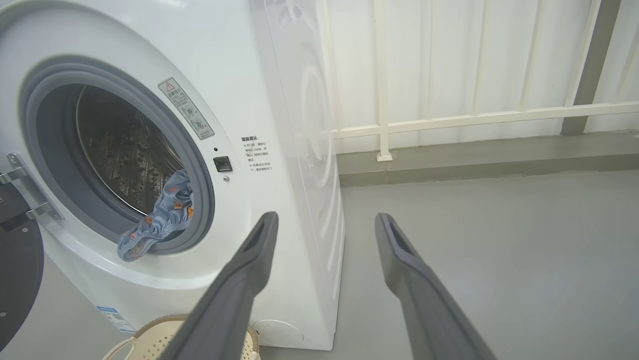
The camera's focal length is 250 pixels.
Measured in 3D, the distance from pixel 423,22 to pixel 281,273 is 88.1 cm.
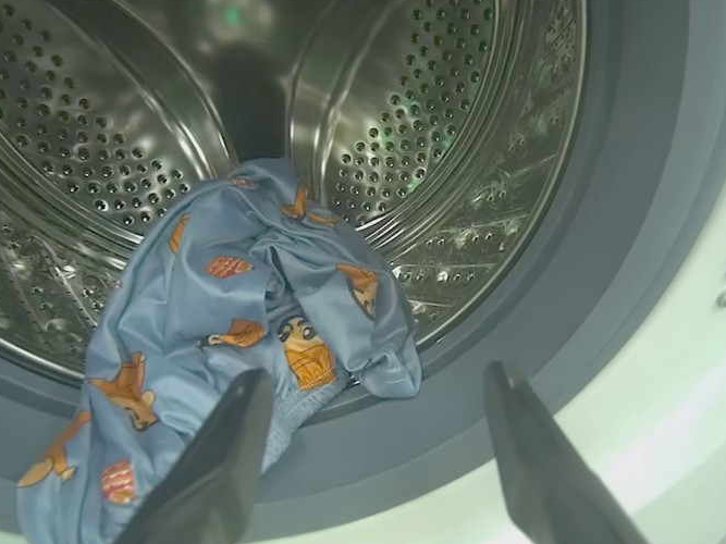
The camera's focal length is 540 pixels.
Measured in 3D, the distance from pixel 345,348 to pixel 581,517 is 20.3 cm.
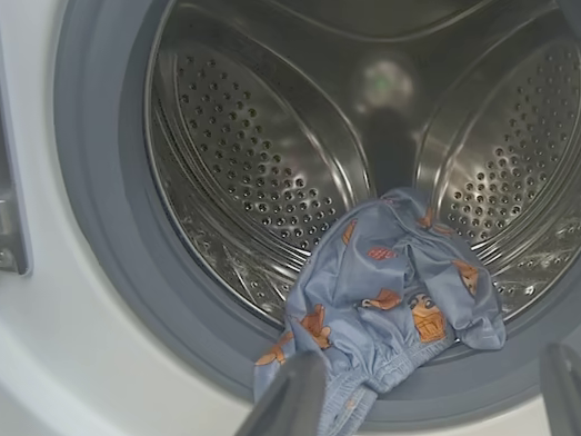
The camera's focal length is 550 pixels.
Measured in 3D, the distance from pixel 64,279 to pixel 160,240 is 4.9 cm.
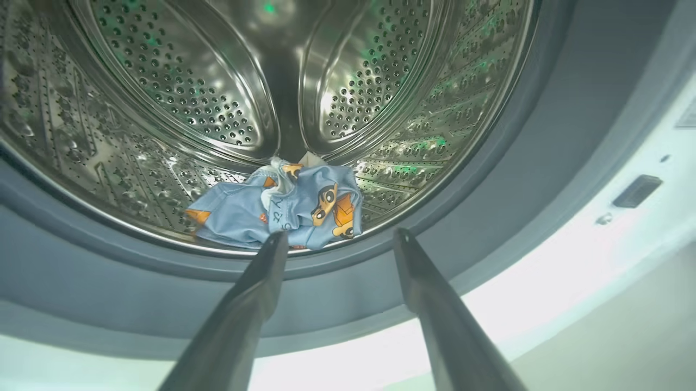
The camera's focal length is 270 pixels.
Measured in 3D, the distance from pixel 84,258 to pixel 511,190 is 24.3 cm.
